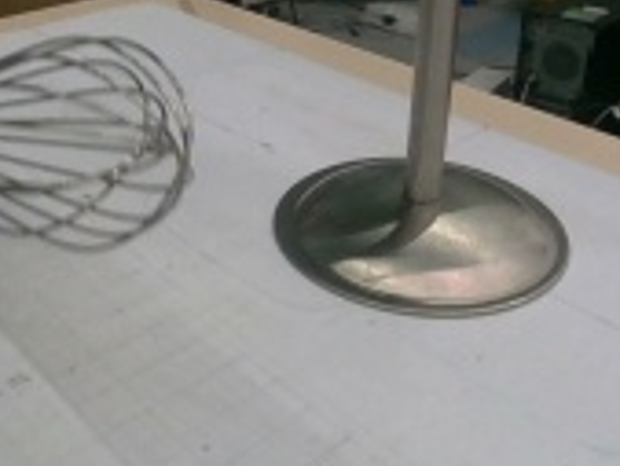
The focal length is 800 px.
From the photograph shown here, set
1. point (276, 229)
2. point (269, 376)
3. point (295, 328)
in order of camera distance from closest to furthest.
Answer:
point (269, 376), point (295, 328), point (276, 229)

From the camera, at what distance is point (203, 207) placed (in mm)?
433

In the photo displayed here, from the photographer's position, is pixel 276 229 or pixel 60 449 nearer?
pixel 60 449

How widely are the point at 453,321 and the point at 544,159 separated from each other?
0.582 feet

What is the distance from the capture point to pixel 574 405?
31.9cm

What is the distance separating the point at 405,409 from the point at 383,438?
0.017 metres

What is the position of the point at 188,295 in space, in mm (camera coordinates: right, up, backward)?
(-56, -28, -365)

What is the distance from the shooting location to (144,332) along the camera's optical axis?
0.342 m

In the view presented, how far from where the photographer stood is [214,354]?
0.333 meters

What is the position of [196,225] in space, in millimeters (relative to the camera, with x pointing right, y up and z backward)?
(-60, 4, -416)

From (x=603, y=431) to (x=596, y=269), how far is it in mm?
107

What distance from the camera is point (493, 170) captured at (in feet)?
1.575

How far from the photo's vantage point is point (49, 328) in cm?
34.0

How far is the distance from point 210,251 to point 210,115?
162mm

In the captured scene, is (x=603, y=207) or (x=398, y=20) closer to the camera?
(x=603, y=207)

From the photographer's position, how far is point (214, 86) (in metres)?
0.578

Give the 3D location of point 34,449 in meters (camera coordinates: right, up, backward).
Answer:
(-0.099, -0.078, -0.286)

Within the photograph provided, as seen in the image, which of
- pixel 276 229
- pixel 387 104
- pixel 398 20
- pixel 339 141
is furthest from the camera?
pixel 398 20

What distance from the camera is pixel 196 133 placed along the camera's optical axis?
0.508 m

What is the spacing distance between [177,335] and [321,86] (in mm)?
292

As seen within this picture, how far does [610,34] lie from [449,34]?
1531 millimetres

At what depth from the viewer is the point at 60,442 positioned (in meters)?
0.289
